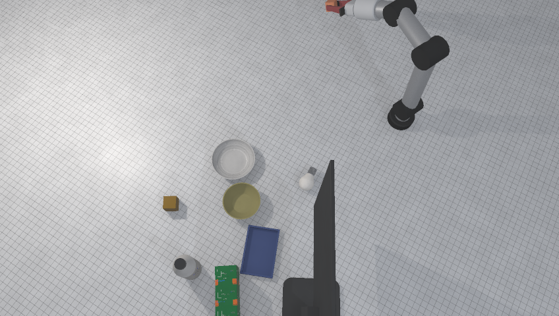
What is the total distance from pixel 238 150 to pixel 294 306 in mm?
529

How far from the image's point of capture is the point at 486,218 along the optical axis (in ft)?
4.217

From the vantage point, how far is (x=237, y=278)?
1.159m

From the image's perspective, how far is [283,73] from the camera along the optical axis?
1.472 meters

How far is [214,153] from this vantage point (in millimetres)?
1331

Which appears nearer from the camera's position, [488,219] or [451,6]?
[488,219]

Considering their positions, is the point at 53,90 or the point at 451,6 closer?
the point at 53,90

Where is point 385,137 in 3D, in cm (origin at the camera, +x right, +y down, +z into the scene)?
(36.5, -6.9, 138.3)

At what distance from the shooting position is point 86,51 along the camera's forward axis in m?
1.499

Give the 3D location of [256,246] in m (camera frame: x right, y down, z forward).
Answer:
(-0.073, 0.275, 1.246)

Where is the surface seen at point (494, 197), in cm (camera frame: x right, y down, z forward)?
(70.1, 13.0, 131.0)

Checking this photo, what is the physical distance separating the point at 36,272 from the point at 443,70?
1.523m

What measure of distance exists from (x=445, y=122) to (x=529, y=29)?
55.3cm

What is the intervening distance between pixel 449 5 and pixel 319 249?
3.880ft

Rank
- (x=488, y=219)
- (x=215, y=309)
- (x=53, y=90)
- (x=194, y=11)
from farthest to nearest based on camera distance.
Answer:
(x=194, y=11) > (x=53, y=90) > (x=488, y=219) > (x=215, y=309)

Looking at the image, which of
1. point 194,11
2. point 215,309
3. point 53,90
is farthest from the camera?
point 194,11

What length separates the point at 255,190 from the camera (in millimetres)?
1281

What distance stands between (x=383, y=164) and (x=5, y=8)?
5.110ft

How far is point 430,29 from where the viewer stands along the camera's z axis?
60.90 inches

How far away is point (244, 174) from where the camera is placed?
1.300 m

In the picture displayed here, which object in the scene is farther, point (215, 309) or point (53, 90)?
point (53, 90)

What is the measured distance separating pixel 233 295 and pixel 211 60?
33.29 inches

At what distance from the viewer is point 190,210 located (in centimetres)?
128.8
